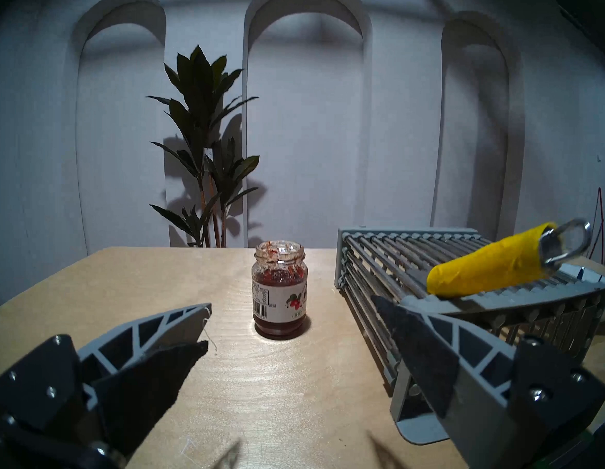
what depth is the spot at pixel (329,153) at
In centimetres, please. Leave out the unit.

175.7

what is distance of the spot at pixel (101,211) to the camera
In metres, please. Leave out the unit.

1.692

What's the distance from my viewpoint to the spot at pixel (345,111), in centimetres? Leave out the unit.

169.6

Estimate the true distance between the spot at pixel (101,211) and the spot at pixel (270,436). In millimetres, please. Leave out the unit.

2151

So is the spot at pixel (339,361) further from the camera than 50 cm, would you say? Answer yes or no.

no

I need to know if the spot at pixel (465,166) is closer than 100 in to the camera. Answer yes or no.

yes

